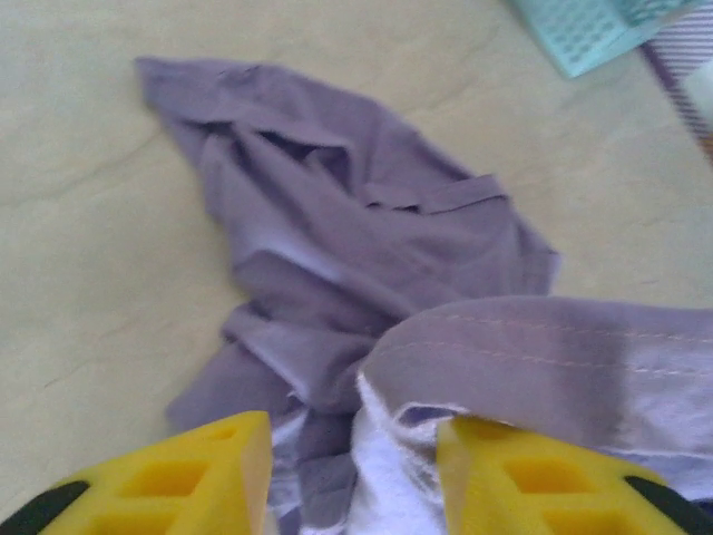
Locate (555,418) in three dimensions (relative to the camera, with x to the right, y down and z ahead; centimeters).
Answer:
(3.8, 2.8, 8.0)

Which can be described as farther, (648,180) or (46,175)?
(648,180)

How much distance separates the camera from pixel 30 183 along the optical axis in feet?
0.960

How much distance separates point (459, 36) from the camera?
49.0cm

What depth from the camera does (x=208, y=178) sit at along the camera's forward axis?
0.315 m

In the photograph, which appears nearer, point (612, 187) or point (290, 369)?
point (290, 369)

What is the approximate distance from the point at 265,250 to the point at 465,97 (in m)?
0.297

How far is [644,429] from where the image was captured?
8.1cm

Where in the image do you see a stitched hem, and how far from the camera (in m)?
[535,347], 0.084 m

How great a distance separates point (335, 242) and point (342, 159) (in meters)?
0.072

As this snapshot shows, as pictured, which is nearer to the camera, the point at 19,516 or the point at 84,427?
the point at 19,516

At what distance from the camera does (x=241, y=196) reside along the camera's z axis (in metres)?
0.290

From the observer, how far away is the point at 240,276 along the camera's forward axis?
300 millimetres

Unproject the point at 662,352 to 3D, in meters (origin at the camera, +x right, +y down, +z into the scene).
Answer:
(0.057, 0.015, 0.079)

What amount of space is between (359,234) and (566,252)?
245 millimetres

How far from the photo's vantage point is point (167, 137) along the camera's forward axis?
33.5 centimetres

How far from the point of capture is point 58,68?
32.5 cm
